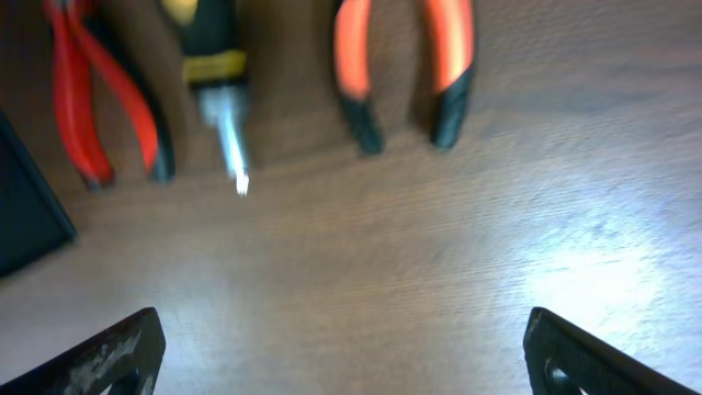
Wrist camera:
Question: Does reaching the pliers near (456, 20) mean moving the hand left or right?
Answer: right

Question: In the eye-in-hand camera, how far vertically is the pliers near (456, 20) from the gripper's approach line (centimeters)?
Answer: 7.6 cm up

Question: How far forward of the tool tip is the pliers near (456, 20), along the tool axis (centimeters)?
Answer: approx. 7.1 cm

